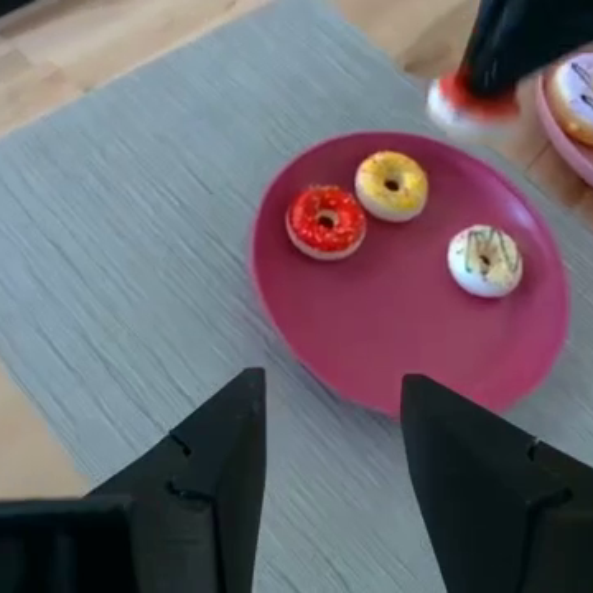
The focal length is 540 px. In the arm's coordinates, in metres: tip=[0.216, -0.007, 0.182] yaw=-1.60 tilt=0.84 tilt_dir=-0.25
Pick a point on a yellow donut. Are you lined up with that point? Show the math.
Yellow donut: pixel (392, 186)
Going straight down, the gripper lands at: (227, 504)
Error right in the image ≈ 0.100 m
Error up in the image ≈ 0.205 m
Image right, in the arm's axes = (cos(yaw), sin(yaw)) = (cos(-1.60), sin(-1.60)) = (-0.029, -1.000)
Image up, in the arm's axes = (-sin(yaw), cos(yaw)) = (1.000, -0.029)
Move = error right * image right + error up * image up = 0.100 * (-0.029, -1.000) + 0.205 * (1.000, -0.029) = (0.202, -0.106) m
Target = tip + move = (0.216, -0.007) + (0.202, -0.106) = (0.418, -0.113) m
Length of the move = sqrt(0.202^2 + (-0.106)^2) = 0.228 m
Lined up (within 0.02 m)? 0.228 >= 0.02, so no
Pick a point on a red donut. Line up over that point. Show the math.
Red donut: pixel (326, 221)
Going straight down, the gripper lands at: (227, 504)
Error right in the image ≈ 0.053 m
Error up in the image ≈ 0.173 m
Image right, in the arm's axes = (cos(yaw), sin(yaw)) = (cos(-1.60), sin(-1.60)) = (-0.029, -1.000)
Image up, in the arm's axes = (-sin(yaw), cos(yaw)) = (1.000, -0.029)
Move = error right * image right + error up * image up = 0.053 * (-0.029, -1.000) + 0.173 * (1.000, -0.029) = (0.171, -0.058) m
Target = tip + move = (0.216, -0.007) + (0.171, -0.058) = (0.387, -0.065) m
Length of the move = sqrt(0.171^2 + (-0.058)^2) = 0.181 m
Lined up before the move (within 0.02 m)? 0.181 >= 0.02, so no
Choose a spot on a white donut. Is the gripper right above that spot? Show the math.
White donut: pixel (485, 261)
Going straight down, the gripper lands at: (227, 504)
Error right in the image ≈ 0.156 m
Error up in the image ≈ 0.149 m
Image right, in the arm's axes = (cos(yaw), sin(yaw)) = (cos(-1.60), sin(-1.60)) = (-0.029, -1.000)
Image up, in the arm's axes = (-sin(yaw), cos(yaw)) = (1.000, -0.029)
Move = error right * image right + error up * image up = 0.156 * (-0.029, -1.000) + 0.149 * (1.000, -0.029) = (0.144, -0.160) m
Target = tip + move = (0.216, -0.007) + (0.144, -0.160) = (0.360, -0.167) m
Length of the move = sqrt(0.144^2 + (-0.160)^2) = 0.215 m
Lined up (within 0.02 m)? 0.215 >= 0.02, so no
